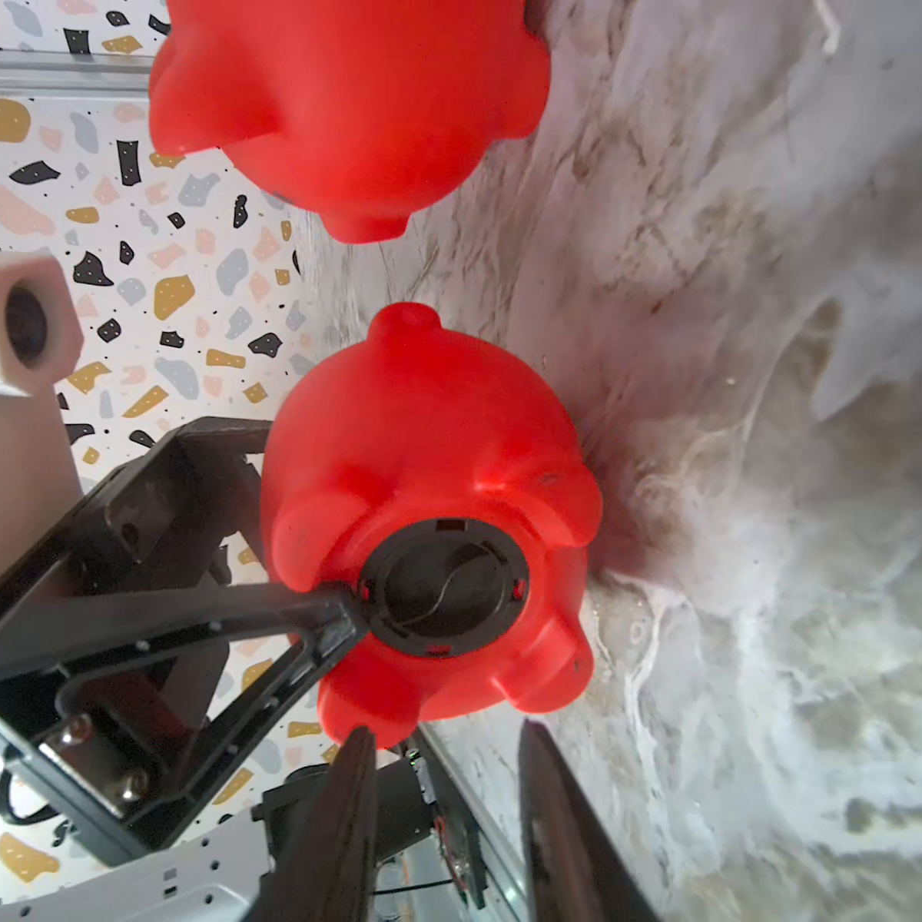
Is the fingertip distance to the red piggy bank at (x=358, y=101) shorter than 30 centimeters?
yes
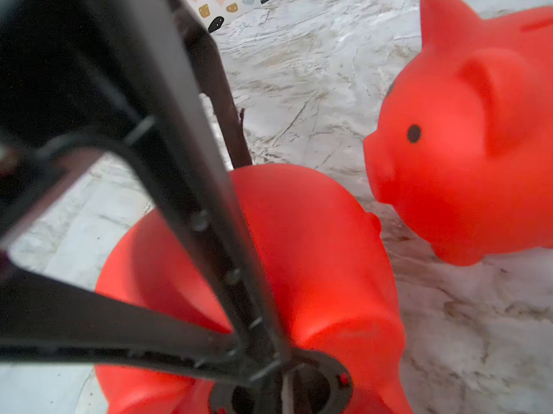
Is the fingertip distance to the red piggy bank at (x=528, y=127) shorter than 8 centimeters?
no
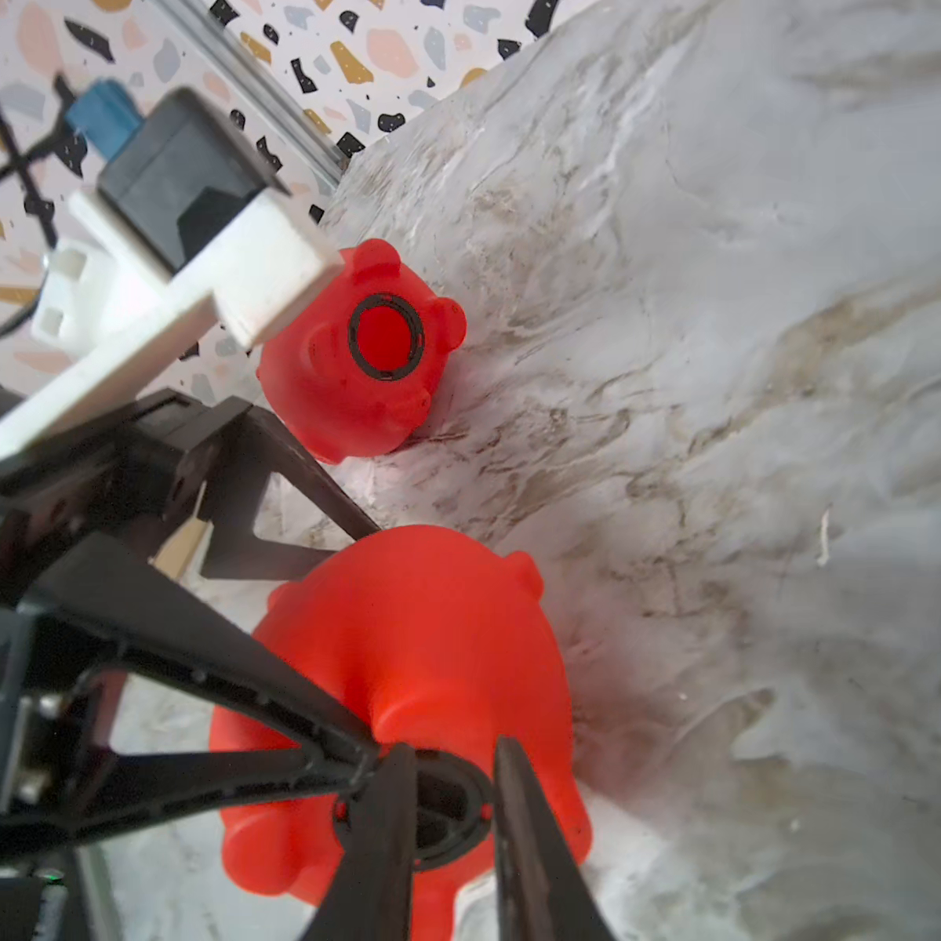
Is the fingertip distance to the red piggy bank at (x=352, y=367) shorter than 40 centimeters?
yes
